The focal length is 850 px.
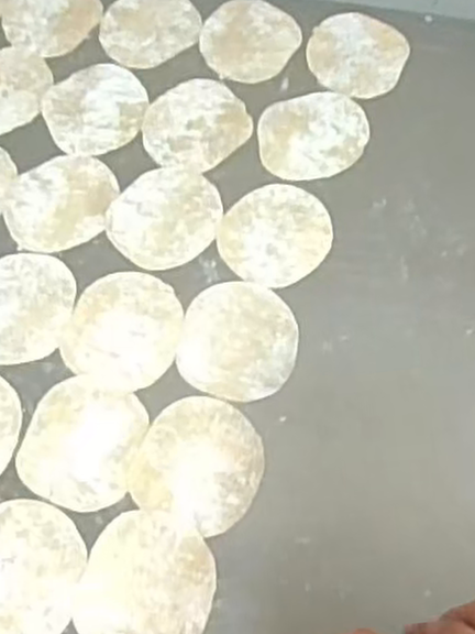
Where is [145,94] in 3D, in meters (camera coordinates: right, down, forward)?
(-0.070, -0.170, 0.673)

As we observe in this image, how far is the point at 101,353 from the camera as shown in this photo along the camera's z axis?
56.6 cm

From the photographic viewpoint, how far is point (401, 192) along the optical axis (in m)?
0.62

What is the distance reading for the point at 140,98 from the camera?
67.0cm

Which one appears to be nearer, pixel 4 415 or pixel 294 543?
pixel 294 543

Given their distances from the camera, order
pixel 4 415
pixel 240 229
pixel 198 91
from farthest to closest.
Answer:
pixel 198 91
pixel 240 229
pixel 4 415

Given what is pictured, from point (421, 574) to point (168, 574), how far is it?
0.483 ft

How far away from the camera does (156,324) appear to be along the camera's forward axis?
1.885 ft

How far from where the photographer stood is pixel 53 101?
2.206ft

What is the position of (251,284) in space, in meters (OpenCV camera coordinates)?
(0.010, -0.022, 0.583)

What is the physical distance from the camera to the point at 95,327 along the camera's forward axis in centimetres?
57.5

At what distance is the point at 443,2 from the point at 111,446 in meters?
0.47

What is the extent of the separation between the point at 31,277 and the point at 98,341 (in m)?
0.07

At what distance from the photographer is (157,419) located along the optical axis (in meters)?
0.54

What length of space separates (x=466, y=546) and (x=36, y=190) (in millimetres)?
387

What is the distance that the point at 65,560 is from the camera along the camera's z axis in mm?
499

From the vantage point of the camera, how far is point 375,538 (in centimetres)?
49.4

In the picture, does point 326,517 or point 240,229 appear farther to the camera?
point 240,229

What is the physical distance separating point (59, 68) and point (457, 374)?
0.39 metres

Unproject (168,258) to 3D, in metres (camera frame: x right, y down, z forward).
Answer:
(-0.047, -0.040, 0.597)

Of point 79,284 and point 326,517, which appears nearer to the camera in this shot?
point 326,517

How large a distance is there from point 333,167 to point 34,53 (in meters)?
0.26

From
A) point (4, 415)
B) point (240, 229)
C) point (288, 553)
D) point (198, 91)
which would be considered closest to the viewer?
point (288, 553)
